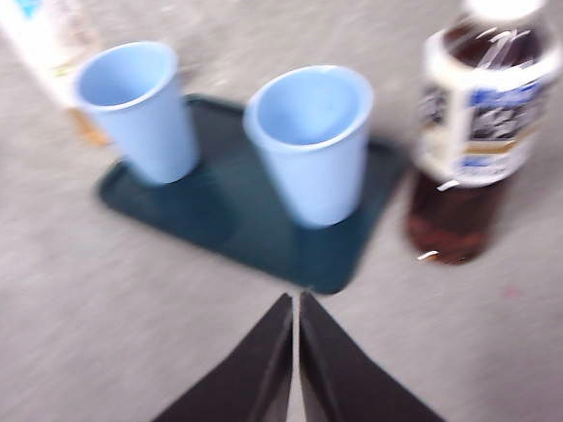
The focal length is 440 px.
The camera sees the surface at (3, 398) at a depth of 0.336 metres.
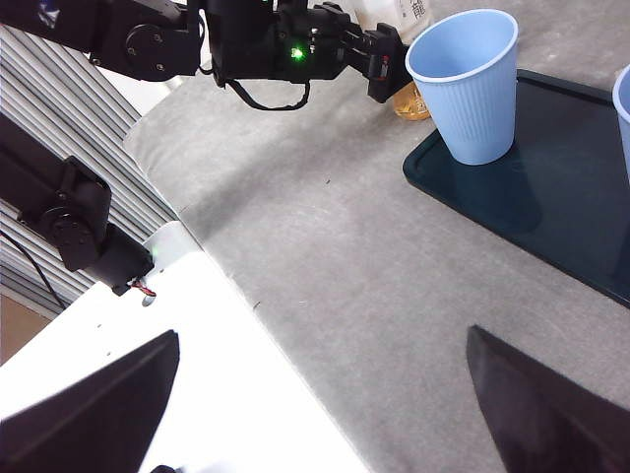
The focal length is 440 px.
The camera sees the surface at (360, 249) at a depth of 0.416 metres.
